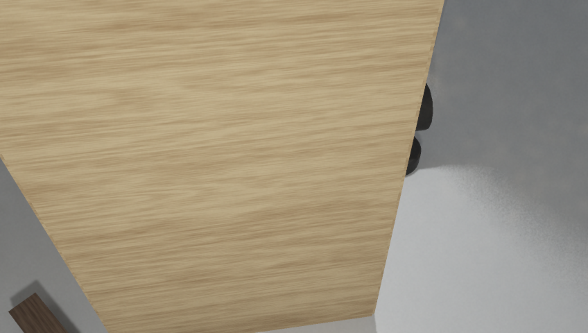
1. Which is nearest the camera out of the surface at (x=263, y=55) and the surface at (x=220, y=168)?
the surface at (x=263, y=55)
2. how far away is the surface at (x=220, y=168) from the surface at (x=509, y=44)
~44.5 in
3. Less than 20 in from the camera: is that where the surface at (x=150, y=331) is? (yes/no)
no
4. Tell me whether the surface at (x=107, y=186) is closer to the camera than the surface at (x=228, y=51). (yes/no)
no
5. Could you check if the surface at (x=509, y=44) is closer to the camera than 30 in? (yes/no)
no
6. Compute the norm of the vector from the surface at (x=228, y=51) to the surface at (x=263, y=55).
~1.2 in
